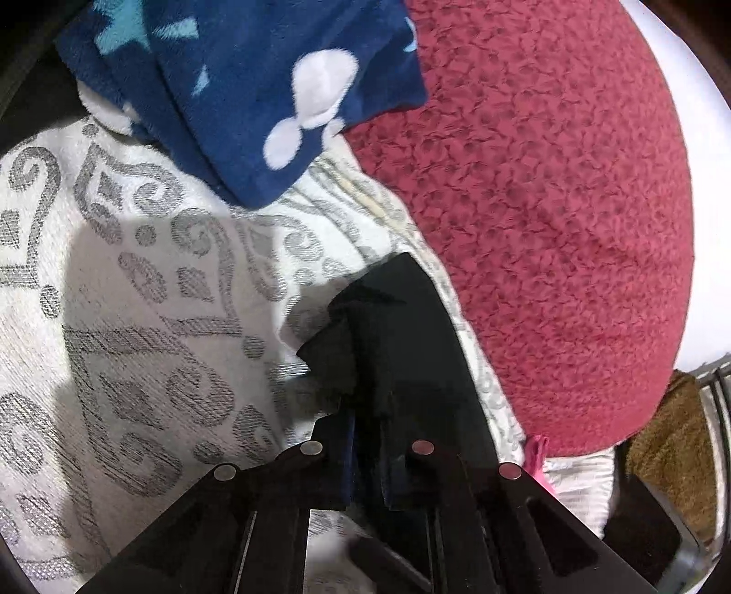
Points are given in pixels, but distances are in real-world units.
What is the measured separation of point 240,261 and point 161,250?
37 mm

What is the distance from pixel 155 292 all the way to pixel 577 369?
48.1 cm

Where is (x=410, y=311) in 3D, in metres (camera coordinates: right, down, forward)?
(0.027, -0.004, 0.175)

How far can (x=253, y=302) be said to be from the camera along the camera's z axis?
0.114 metres

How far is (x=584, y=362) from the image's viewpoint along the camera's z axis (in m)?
0.323

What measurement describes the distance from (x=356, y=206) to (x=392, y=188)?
0.190 ft

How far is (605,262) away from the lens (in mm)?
228

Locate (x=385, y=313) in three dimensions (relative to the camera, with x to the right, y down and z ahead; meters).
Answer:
(0.011, -0.003, 0.158)

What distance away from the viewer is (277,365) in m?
0.114

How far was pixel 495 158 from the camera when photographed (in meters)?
0.198

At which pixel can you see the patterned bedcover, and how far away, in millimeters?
[137,274], 75 millimeters

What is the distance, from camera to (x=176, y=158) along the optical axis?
8.7 centimetres

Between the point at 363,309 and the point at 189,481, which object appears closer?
the point at 189,481

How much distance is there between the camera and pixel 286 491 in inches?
2.41

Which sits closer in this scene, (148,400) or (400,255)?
(148,400)

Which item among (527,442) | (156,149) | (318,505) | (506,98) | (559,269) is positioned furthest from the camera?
(527,442)

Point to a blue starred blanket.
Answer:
(256,87)

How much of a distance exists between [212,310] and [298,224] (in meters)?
0.075

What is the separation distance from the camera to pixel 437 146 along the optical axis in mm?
204
